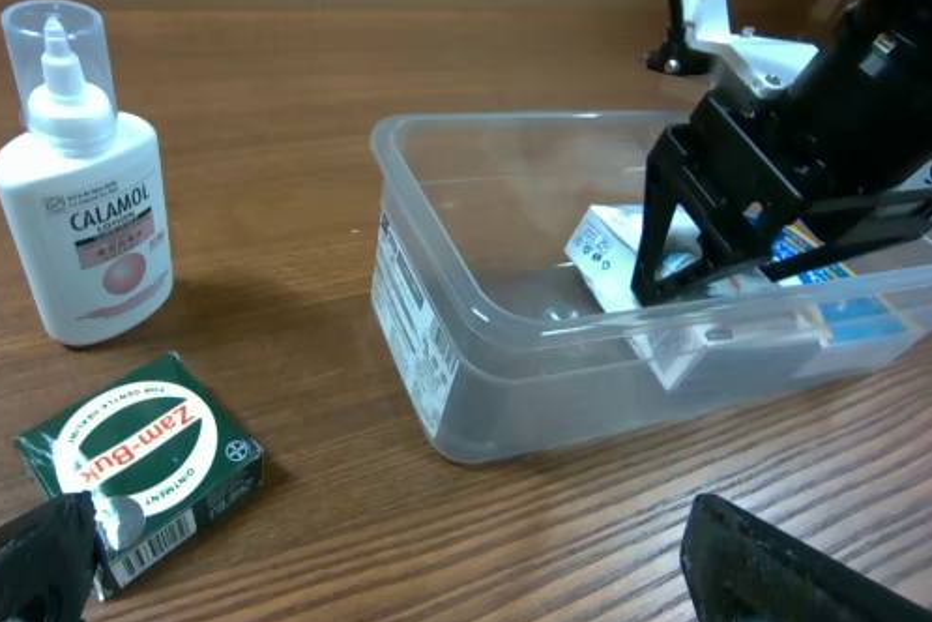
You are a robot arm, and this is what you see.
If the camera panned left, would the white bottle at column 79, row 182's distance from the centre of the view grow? no
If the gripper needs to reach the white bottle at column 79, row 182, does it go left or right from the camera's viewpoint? left
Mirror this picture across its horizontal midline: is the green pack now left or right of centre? left
